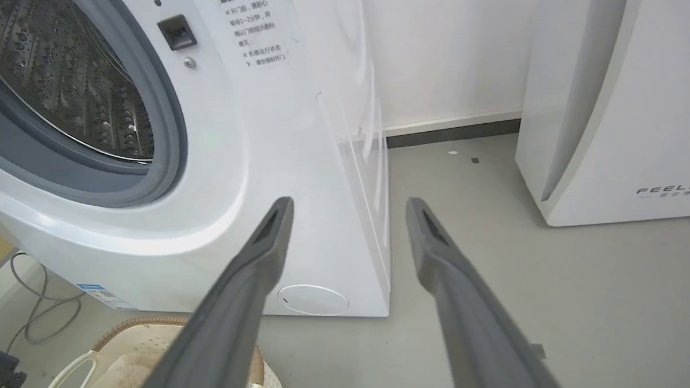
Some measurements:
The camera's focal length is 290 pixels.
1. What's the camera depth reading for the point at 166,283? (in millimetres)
478mm
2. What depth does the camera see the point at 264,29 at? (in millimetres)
182mm
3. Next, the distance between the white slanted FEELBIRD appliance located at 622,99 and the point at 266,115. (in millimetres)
420mm
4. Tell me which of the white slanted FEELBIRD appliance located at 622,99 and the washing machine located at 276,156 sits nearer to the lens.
the washing machine
